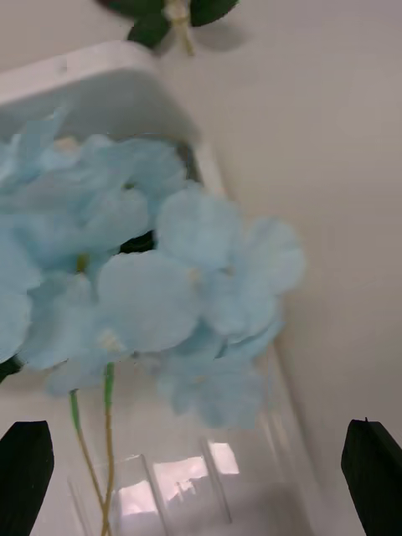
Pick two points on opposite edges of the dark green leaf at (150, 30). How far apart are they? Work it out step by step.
Real size ≈ 2.5 cm
Edges: (137, 21), (162, 38)
Size in the image = √((162 − 137)² + (38 − 21)²) = 30 px
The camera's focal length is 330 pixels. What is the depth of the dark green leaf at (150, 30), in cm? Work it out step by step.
Distance = focal length × real size ÷ size in the image = 330 × 2.5 ÷ 30 = 27.5 cm
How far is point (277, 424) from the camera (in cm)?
26.1
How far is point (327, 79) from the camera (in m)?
0.274
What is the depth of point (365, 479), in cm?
9.1
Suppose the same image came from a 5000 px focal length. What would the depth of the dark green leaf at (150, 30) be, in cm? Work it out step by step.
Distance = focal length × real size ÷ size in the image = 5000 × 2.5 ÷ 30 = 416.7 cm
